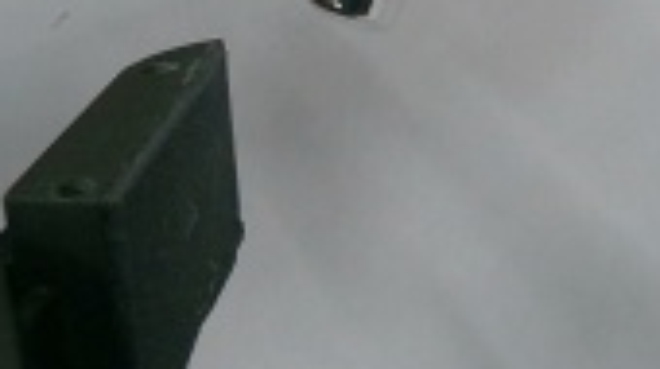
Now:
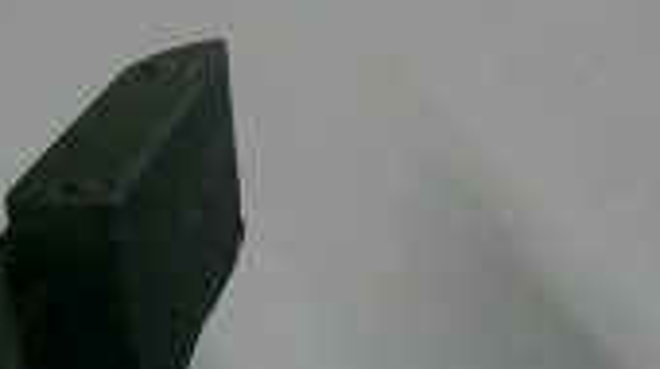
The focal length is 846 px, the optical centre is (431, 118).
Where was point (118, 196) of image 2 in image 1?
on the gripper
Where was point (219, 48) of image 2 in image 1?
on the gripper
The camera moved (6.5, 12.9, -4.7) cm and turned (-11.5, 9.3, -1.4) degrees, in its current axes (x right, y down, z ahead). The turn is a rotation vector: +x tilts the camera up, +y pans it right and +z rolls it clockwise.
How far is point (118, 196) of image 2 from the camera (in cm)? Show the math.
In image 1: it moves with the camera, so can't triangulate
Depth by eye ≈ 7.2 cm
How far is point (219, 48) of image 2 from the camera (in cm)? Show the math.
In image 1: it moves with the camera, so can't triangulate
Depth by eye ≈ 10.4 cm
